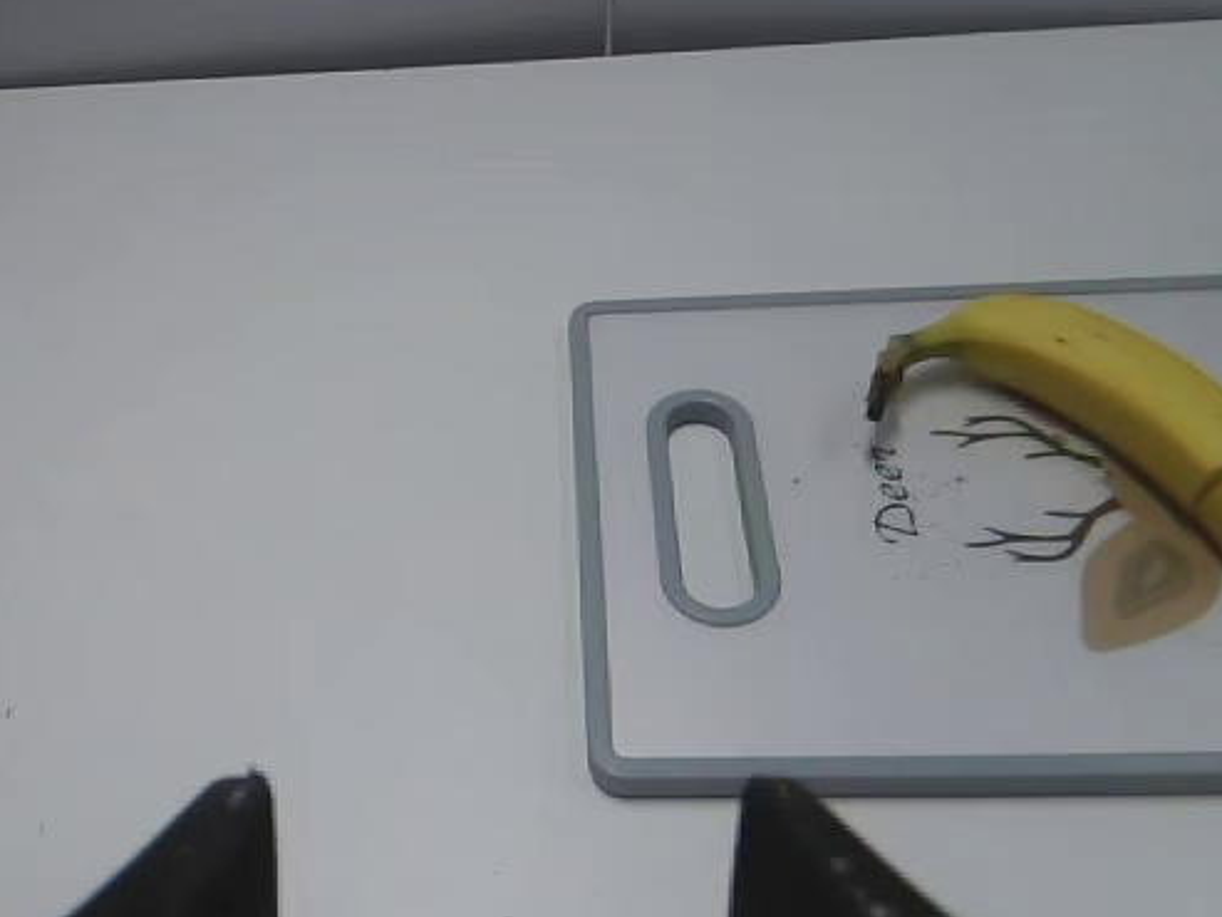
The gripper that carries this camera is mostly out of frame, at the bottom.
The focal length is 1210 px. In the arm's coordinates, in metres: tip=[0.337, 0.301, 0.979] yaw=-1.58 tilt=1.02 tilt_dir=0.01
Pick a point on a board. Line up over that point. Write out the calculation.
Board: at (871, 705)
Going straight down, the gripper lands: below the picture
Offset right in the picture ≈ 0.111 m
Offset up in the picture ≈ 0.147 m
Picture right, in the arm's axes = (cos(yaw), sin(yaw)) = (cos(-1.58), sin(-1.58)) = (-0.009, -1.000)
Picture up, in the arm's axes = (-sin(yaw), cos(yaw)) = (1.000, -0.009)
Move = offset right · picture right + offset up · picture up = 0.111 · (-0.009, -1.000) + 0.147 · (1.000, -0.009) = (0.146, -0.112) m
Goal = tip + move = (0.337, 0.301) + (0.146, -0.112) = (0.483, 0.189) m
Length of the move = √(0.146² + (-0.112)²) = 0.184 m
Lined up to begin with (within 0.02 m)? 0.184 ≥ 0.02, so no
